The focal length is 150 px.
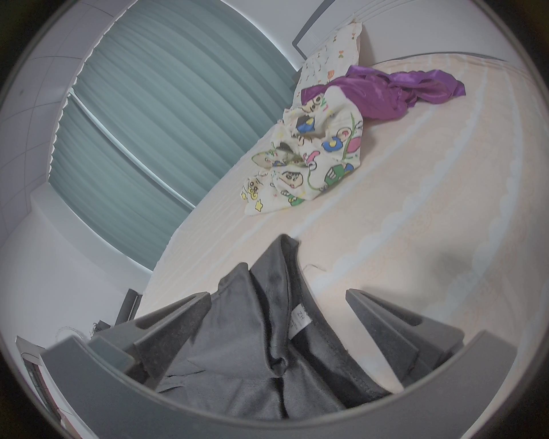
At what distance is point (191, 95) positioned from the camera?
39.11 inches

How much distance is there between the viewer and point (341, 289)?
112 mm

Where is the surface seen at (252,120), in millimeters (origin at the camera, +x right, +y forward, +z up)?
(-208, 1265, 954)

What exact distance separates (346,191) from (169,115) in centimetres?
167.1

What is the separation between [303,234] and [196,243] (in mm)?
446

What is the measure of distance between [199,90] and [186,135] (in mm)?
447

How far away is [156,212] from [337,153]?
78.52 inches

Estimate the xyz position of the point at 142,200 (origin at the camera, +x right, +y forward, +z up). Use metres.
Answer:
(-1.548, 1.369, 0.219)

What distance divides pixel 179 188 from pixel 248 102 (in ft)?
3.689

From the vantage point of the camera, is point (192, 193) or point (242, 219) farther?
point (192, 193)

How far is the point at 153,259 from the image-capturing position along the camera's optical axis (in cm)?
183.3

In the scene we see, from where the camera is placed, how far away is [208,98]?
1.052 meters

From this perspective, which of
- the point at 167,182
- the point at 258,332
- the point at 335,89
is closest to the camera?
the point at 258,332

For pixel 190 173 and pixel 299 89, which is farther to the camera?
pixel 190 173

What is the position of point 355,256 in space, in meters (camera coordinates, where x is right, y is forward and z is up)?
(0.073, 0.120, -0.033)

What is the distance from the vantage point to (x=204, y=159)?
1346mm

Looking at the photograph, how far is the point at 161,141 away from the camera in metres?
1.139

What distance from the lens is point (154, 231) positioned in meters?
1.610

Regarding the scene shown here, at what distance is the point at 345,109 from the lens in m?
0.151

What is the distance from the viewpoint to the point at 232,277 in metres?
0.180

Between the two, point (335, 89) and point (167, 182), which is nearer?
point (335, 89)

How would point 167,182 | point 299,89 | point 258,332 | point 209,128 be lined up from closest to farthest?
point 258,332 < point 299,89 < point 209,128 < point 167,182

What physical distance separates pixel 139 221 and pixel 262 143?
183.2 cm
